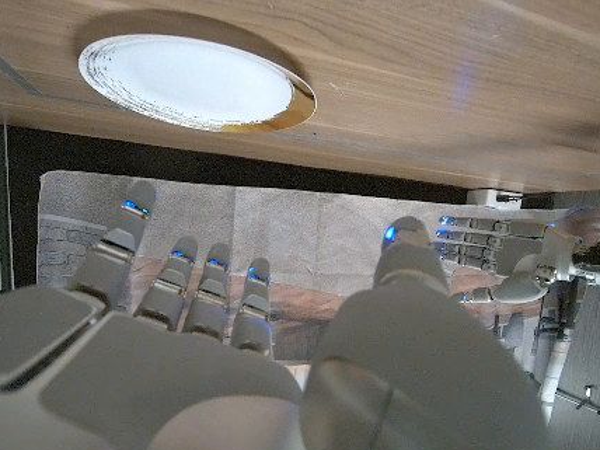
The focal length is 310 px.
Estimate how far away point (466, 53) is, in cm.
25.9
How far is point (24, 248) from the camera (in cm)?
66.6
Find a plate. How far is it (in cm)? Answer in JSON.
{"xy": [194, 80], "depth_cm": 35.2}
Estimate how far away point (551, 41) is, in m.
0.235
